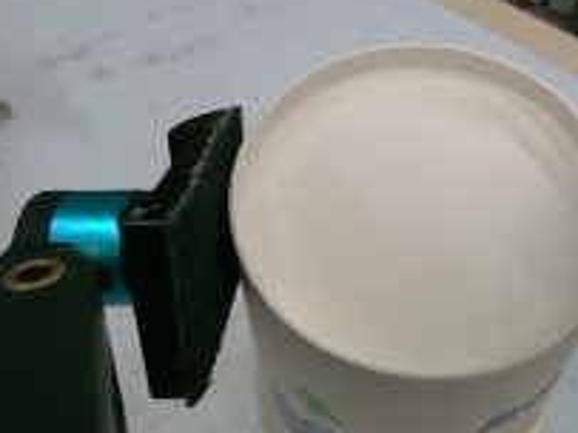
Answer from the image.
Give me the range from the camera to pixel <428, 226>. In inches, please. Answer: 3.5
Tell me the distance from the viewpoint to pixel <471, 75>. In inches, please. Answer: 4.1
Not the pixel distance, the real one: how far is pixel <135, 348> from pixel <158, 92> (inches)? Answer: 8.1
Is the distance from the camera to pixel <158, 92> smaller than the distance from the camera to pixel <528, 394>? Answer: no
How far from the camera would you say pixel <35, 47> is (inches)? Answer: 19.5
